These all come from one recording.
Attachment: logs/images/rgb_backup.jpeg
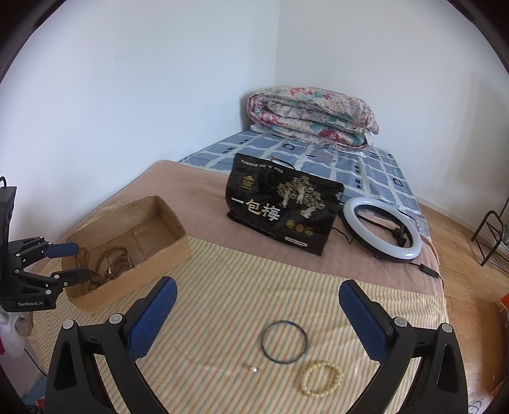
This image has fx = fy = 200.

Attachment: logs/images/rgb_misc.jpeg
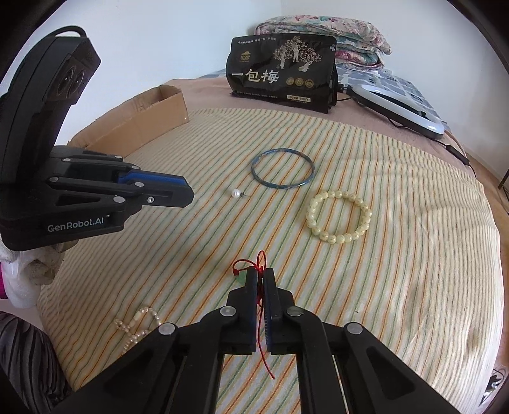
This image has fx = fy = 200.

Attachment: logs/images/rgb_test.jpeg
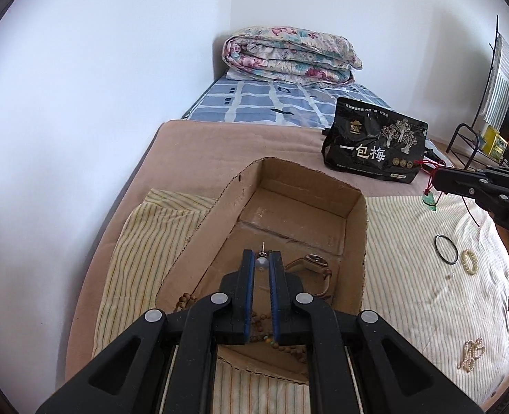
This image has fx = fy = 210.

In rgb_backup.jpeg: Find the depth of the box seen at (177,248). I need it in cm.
~31.2 centimetres.
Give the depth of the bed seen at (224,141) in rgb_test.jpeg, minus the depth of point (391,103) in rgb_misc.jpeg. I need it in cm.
20.2 centimetres.
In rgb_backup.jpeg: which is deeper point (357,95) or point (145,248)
Point (357,95).
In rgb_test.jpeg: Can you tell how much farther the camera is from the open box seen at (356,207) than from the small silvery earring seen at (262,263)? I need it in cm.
~16.3 centimetres.
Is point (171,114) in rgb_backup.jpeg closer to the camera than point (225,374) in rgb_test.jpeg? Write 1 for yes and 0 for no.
0
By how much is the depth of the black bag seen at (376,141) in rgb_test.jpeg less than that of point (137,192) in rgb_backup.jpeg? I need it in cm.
14.8 centimetres.
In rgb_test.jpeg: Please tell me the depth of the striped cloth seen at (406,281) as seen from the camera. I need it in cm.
~23.8 centimetres.
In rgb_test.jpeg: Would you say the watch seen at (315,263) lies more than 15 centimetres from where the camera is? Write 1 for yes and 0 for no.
1
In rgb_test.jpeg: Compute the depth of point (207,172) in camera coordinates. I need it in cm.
~38.1 centimetres.
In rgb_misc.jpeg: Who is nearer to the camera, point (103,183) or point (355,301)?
Point (103,183).
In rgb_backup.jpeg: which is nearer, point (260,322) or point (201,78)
Point (260,322).
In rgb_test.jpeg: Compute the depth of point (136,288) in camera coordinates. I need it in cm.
~21.8 centimetres.
